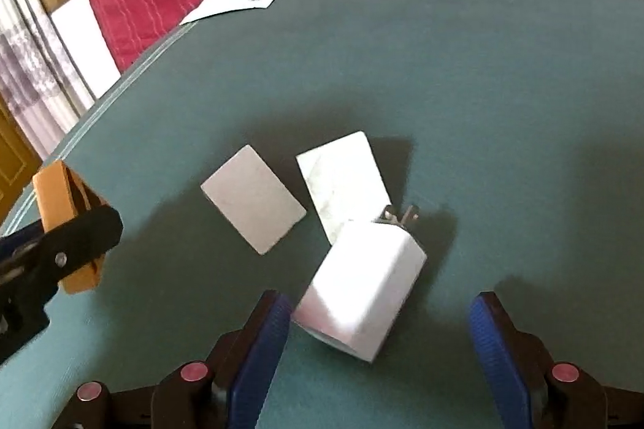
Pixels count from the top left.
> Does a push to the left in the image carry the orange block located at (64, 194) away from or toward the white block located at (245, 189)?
away from
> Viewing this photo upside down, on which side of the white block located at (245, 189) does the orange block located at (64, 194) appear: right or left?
right
